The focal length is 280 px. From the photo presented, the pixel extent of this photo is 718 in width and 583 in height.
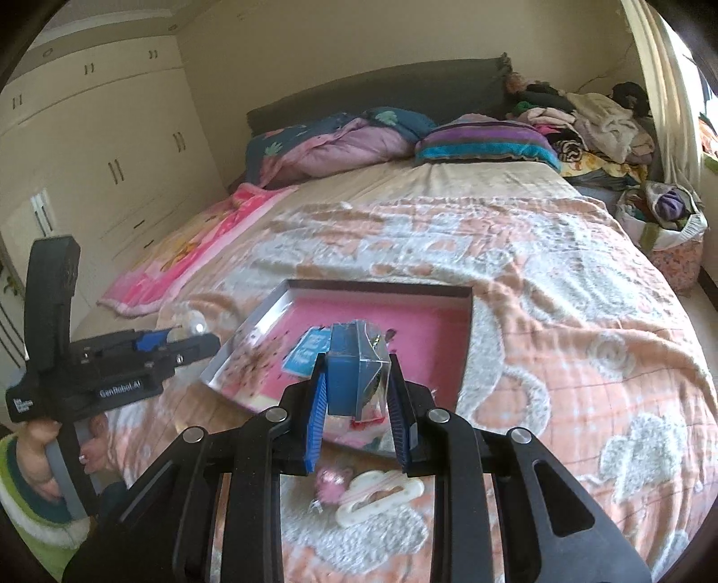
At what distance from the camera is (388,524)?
17.3cm

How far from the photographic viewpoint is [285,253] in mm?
630

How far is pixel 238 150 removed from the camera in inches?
91.39

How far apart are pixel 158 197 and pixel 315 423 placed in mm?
2721

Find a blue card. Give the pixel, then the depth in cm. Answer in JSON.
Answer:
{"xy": [305, 354], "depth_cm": 35.1}

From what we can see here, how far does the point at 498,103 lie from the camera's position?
1347 mm

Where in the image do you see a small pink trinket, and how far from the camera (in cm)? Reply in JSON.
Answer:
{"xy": [330, 482], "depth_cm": 19.2}

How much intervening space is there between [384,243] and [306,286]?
0.20 meters

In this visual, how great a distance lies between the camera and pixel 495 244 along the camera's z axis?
18.09 inches

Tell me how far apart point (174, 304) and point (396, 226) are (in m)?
0.54

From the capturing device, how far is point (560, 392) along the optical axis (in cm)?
21.0

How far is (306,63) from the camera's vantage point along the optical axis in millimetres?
1668

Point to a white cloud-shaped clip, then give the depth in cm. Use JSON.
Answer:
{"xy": [382, 496], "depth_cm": 18.0}

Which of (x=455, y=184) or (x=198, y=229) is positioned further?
(x=198, y=229)

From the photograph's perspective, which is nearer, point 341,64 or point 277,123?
point 341,64

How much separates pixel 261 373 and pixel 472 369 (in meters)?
0.25

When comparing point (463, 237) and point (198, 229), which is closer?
point (463, 237)

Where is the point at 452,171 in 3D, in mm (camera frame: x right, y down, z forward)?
(355, -458, 910)

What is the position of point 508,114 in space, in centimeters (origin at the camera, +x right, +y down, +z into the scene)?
(102.3, -121.6, 135.4)

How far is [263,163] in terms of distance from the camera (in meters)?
1.25
